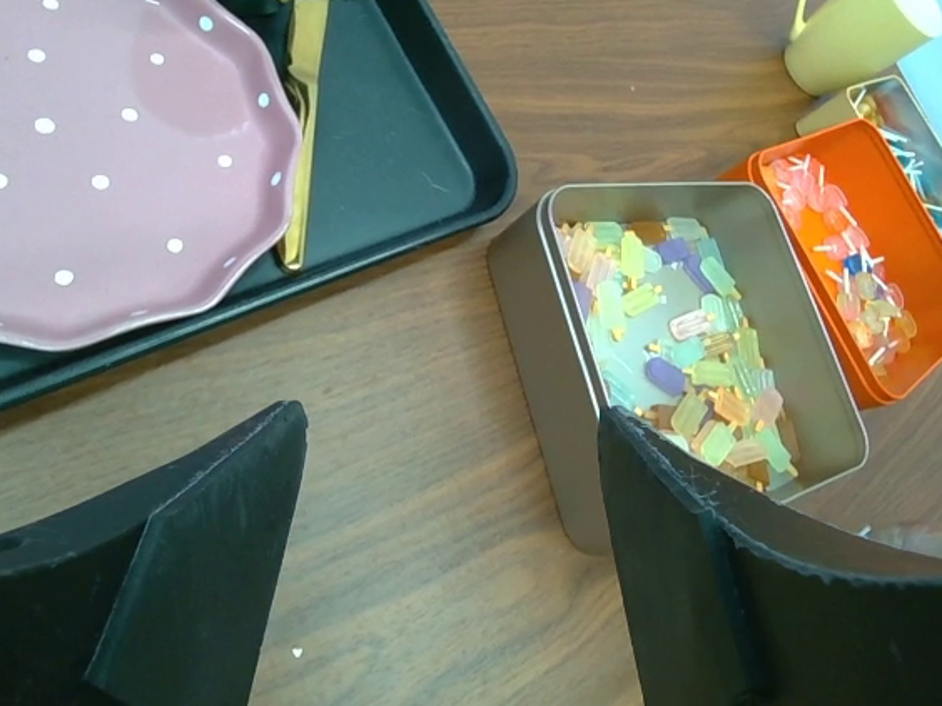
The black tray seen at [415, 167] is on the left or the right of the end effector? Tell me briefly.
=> Hmm, left.
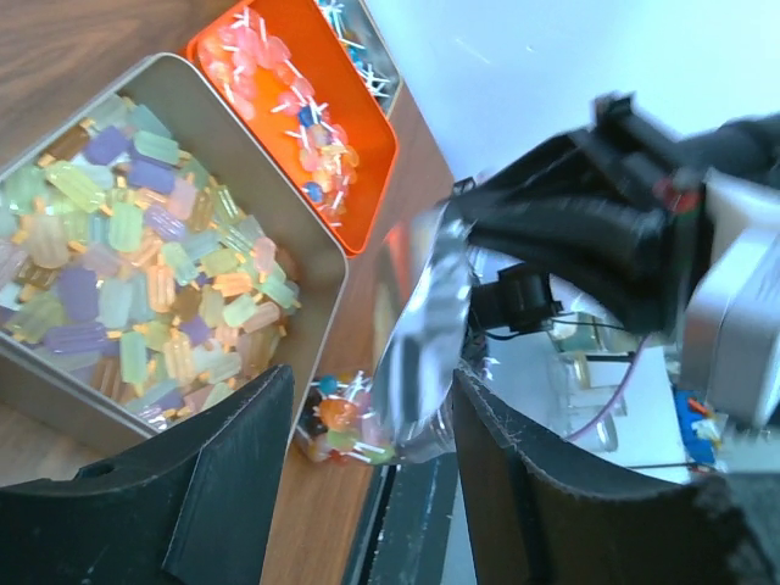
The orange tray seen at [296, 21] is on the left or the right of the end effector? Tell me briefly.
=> Hmm, left.
